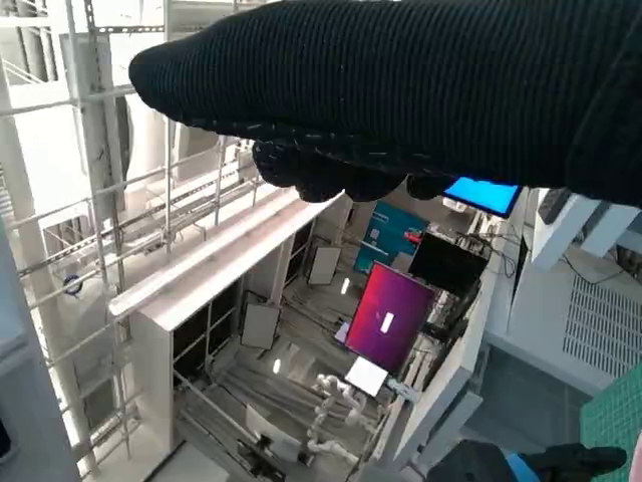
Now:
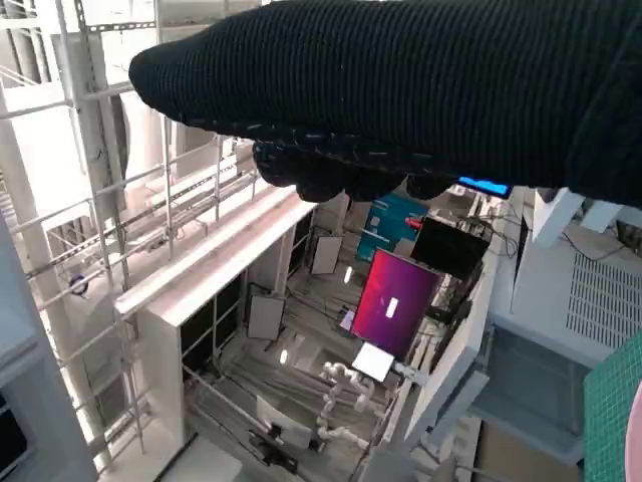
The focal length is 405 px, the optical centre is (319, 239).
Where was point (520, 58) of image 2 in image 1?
on the gripper
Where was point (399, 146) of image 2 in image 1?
on the gripper
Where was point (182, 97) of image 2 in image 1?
on the gripper
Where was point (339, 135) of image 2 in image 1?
on the gripper
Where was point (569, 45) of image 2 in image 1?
on the gripper
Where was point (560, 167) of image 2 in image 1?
on the gripper
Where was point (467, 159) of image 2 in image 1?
on the gripper
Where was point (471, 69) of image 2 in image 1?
on the gripper
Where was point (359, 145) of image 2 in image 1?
on the gripper
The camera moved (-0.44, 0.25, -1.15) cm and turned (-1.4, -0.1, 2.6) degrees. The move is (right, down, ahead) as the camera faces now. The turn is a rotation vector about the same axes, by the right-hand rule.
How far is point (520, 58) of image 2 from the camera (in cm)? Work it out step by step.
In image 1: it moves with the camera, so can't triangulate
Estimated depth ≈ 5.6 cm
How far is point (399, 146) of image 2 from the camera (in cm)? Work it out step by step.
In image 1: it moves with the camera, so can't triangulate
Estimated depth ≈ 6.8 cm
